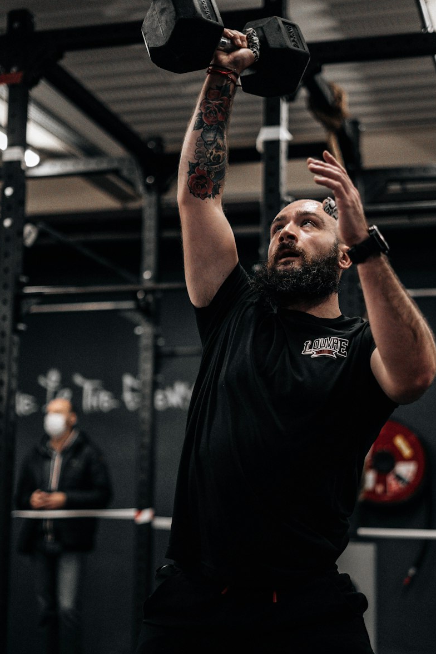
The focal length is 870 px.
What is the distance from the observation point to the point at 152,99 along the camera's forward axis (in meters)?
5.36

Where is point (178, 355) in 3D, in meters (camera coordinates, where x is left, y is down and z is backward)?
(0.21, 0.15, -4.60)

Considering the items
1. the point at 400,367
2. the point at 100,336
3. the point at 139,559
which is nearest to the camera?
the point at 400,367

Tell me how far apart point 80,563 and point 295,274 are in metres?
3.49

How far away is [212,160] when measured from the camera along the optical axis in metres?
1.77

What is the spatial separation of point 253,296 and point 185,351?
9.16 feet

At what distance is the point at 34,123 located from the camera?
5.51 meters

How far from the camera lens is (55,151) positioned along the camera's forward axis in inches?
241

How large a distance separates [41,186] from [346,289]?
9.75 feet

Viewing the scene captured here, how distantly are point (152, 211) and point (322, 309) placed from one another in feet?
10.0

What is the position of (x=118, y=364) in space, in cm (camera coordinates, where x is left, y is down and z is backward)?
(73, 27, -631)

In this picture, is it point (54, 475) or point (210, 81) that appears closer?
point (210, 81)

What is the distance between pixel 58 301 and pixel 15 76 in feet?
11.0

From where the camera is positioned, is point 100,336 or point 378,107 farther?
point 100,336

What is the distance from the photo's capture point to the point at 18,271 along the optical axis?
3.40m

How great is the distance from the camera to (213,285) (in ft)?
5.86

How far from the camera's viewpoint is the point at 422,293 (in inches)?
156

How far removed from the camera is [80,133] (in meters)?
5.83

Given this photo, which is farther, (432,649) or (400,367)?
(432,649)

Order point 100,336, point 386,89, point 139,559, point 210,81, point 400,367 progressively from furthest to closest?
point 100,336
point 386,89
point 139,559
point 210,81
point 400,367

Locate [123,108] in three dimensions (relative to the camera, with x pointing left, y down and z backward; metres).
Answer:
(0.59, -1.38, -5.52)

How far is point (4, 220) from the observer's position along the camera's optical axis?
341 centimetres

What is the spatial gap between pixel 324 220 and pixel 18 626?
5.19 metres
